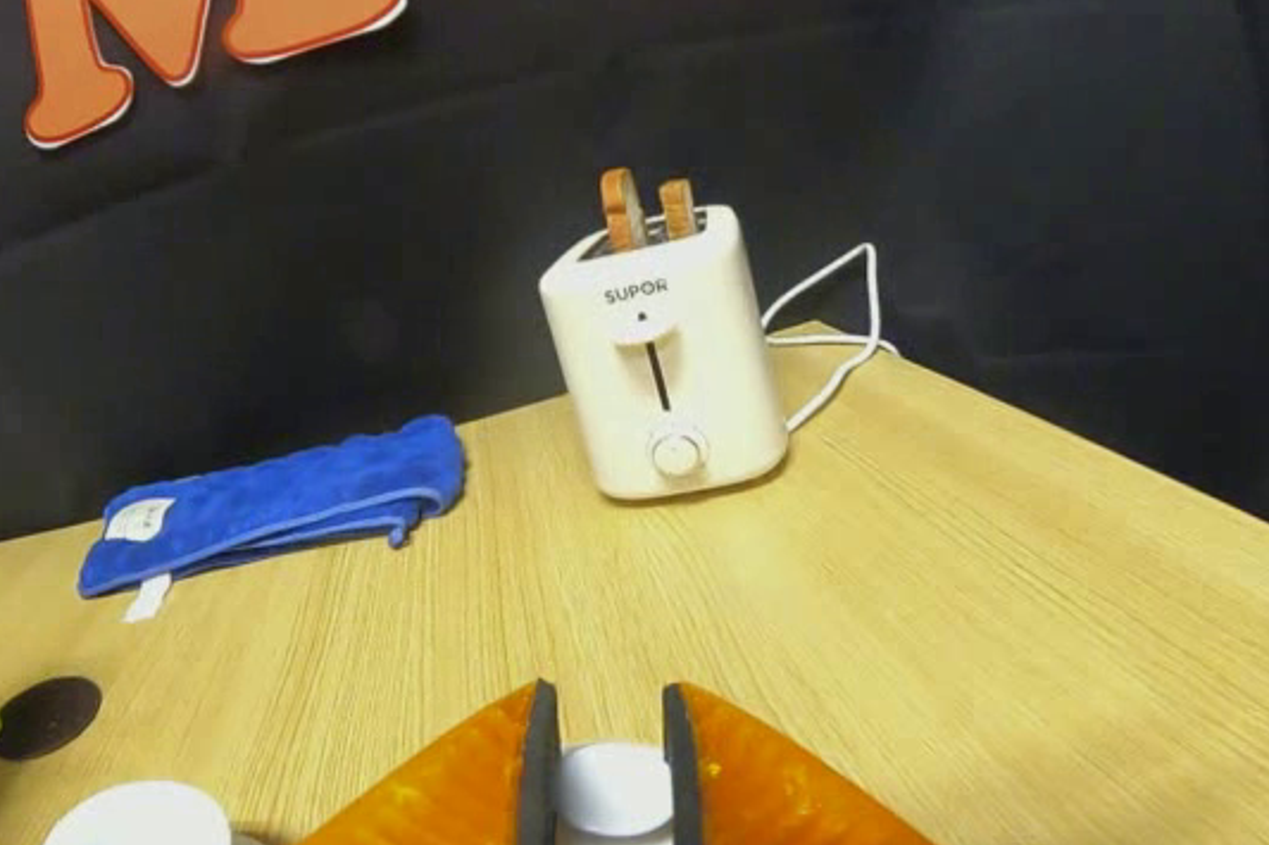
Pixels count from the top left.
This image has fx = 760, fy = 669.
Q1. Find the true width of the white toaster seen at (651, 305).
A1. About 11.9 cm.

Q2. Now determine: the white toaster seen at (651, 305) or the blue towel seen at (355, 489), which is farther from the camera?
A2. The blue towel.

